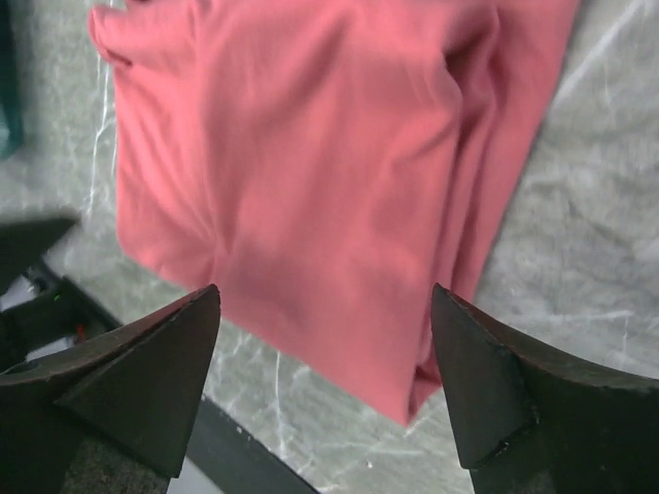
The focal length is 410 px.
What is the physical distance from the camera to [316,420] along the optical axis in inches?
12.32

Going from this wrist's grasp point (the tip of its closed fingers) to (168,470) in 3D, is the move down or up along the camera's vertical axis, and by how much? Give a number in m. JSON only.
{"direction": "down", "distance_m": 0.040}

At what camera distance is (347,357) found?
0.742 ft

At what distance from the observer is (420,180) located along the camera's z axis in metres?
0.175

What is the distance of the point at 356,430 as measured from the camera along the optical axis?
0.290 m

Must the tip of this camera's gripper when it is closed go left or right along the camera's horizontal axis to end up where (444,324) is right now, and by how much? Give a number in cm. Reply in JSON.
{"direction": "right", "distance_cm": 3.9}

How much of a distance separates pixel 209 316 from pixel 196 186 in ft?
0.495

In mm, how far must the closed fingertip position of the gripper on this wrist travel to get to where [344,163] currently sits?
75

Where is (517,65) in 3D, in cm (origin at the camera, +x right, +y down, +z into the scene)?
(7.1, -7.1, 15.8)

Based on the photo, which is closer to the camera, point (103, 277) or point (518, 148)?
point (518, 148)

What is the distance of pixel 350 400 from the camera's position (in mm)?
284

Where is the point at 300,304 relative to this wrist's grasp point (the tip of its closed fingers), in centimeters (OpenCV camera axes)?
(-1.8, 1.8, 9.9)

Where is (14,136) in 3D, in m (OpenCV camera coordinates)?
(-0.365, -0.123, 0.452)

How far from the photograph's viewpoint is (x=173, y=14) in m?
0.206

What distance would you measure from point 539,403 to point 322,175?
6.20 inches

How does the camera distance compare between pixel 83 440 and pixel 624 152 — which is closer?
pixel 83 440

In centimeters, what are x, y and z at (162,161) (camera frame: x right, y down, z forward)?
(-11.9, -5.7, 27.3)

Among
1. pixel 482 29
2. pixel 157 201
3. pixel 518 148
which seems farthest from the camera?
pixel 157 201

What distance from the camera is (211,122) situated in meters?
0.218

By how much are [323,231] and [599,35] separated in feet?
0.474

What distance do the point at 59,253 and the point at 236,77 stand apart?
17.65 inches

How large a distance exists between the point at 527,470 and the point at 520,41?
0.486 feet

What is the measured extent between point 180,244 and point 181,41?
154 mm

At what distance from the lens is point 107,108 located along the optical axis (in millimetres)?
345

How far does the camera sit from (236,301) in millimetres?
284

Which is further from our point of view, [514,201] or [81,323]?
[81,323]

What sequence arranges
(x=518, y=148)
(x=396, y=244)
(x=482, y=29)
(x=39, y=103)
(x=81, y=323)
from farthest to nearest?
(x=81, y=323) > (x=39, y=103) > (x=396, y=244) > (x=518, y=148) > (x=482, y=29)
